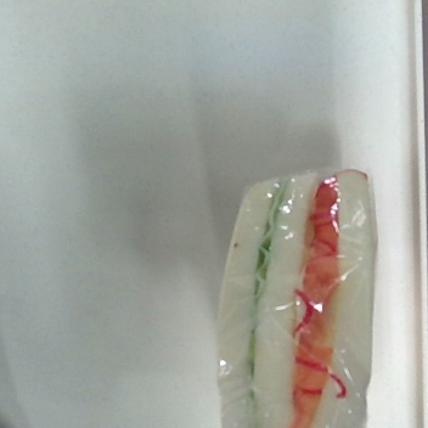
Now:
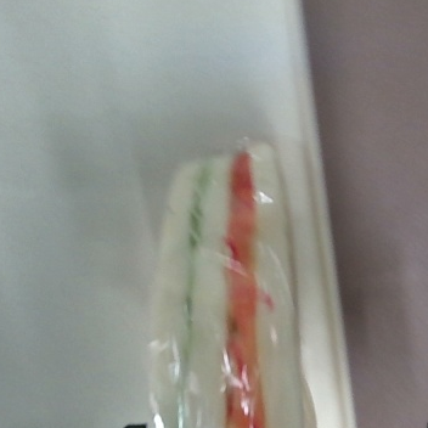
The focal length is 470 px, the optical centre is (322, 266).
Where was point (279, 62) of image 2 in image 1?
[383, 88]
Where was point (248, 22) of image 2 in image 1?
[357, 47]
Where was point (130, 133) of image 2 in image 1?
[234, 147]
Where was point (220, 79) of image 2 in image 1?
[325, 101]
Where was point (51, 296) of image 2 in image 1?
[147, 298]
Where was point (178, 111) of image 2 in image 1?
[282, 129]
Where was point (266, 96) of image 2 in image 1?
[369, 120]
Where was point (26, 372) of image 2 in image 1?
[118, 368]
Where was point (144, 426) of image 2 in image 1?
on the gripper
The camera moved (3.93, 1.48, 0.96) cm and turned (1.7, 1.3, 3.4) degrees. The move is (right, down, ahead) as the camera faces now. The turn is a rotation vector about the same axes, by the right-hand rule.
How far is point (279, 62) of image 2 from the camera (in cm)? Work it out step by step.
Match in image 1: (383, 88)
Lens distortion: small
With the camera's turn undone = (383, 88) rotated by (-1.7, -1.3, -3.4) degrees = (361, 101)
Shift in x = 361 - 279 = 82 px
Pixels from centre = 361 - 322 = 39 px
Depth = (focal length * move right - pixels from centre * move ahead) / shift = (470 * 3.93 - 39 * 0.96) / 82 = (1847.1 - 37.44) / 82 = 1809.66 / 82 = 22.1 cm
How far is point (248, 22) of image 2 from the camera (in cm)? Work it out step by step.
Match in image 1: (357, 47)
Lens distortion: small
With the camera's turn undone = (357, 47) rotated by (-1.7, -1.3, -3.4) degrees = (333, 63)
Shift in x = 333 - 248 = 85 px
Pixels from centre = 333 - 322 = 11 px
Depth = (focal length * move right - pixels from centre * move ahead) / shift = (470 * 3.93 - 11 * 0.96) / 85 = (1847.1 - 10.56) / 85 = 1836.54 / 85 = 21.6 cm
